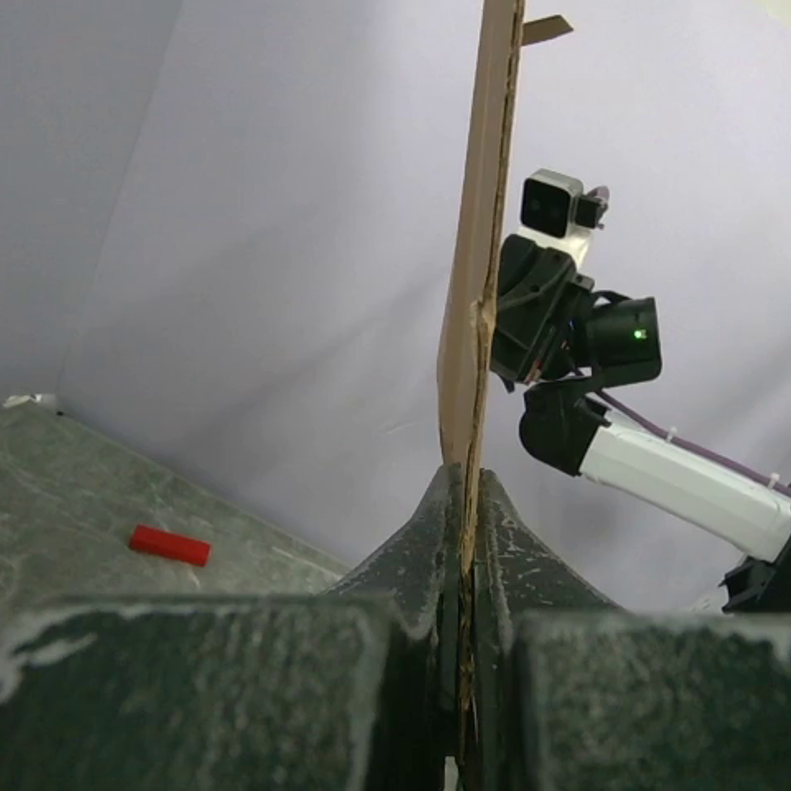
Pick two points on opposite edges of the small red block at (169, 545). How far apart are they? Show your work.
Physical span ≈ 8.6 cm
Edge pixels: (132, 535), (207, 555)
Apparent span = √((207 − 132)² + (555 − 535)²) = 78 px
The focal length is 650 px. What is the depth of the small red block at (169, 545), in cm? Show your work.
Distance = focal length × physical span / apparent span = 650 × 8.6 / 78 = 71.7 cm
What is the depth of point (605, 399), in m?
0.582
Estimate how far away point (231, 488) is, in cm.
93.7
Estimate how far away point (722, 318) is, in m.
0.817
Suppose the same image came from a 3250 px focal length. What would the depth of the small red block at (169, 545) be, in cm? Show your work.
Distance = focal length × physical span / apparent span = 3250 × 8.6 / 78 = 358.3 cm
